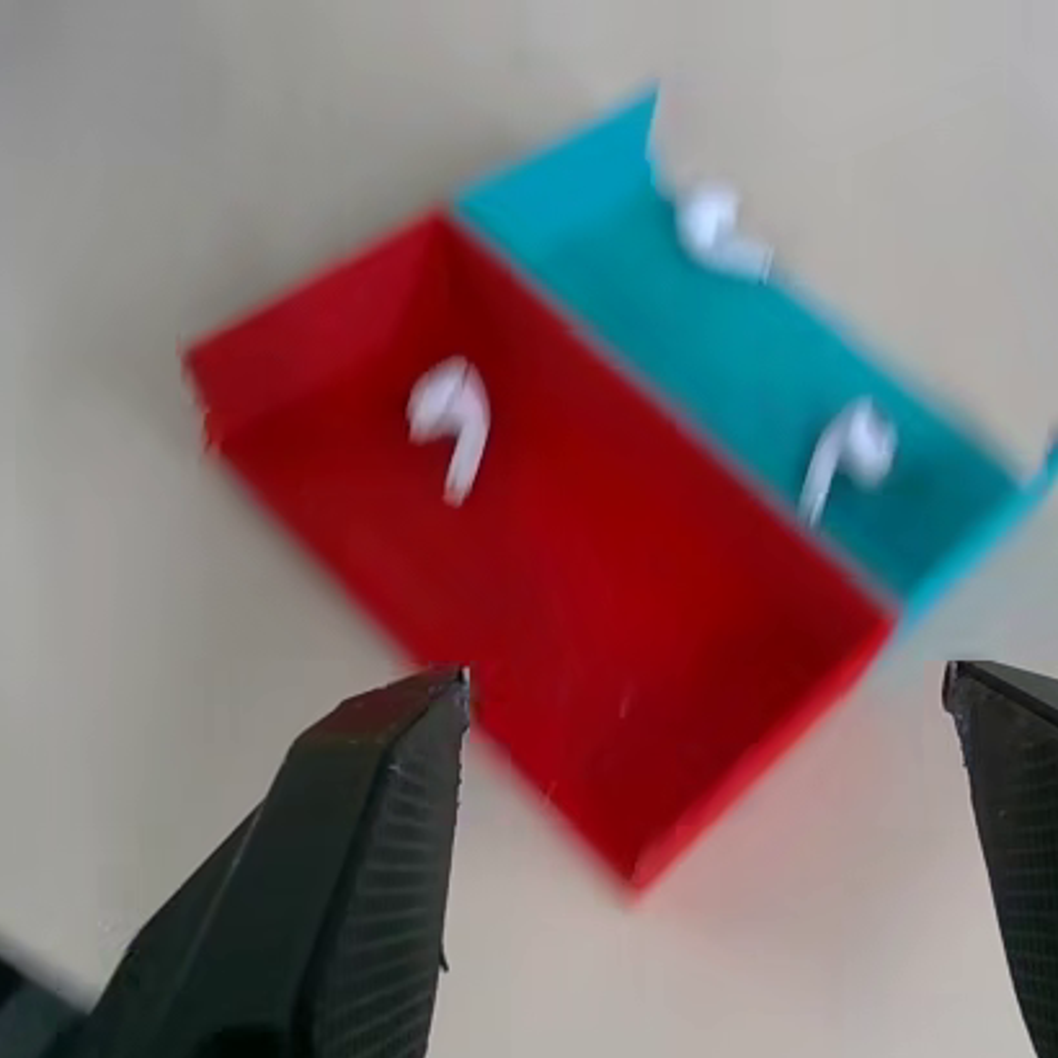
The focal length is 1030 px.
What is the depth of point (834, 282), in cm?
30.1
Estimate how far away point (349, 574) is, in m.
0.24
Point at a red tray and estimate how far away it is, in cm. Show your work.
Position in the image: (643, 682)
Endpoints: (395, 639), (644, 396)
Size in the image = √((644 − 395)² + (639 − 396)²) = 348 px
Actual size ≈ 8.0 cm
Distance = focal length × actual size ÷ size in the image = 1030 × 8.0 ÷ 348 = 23.7 cm
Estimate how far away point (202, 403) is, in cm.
23.4
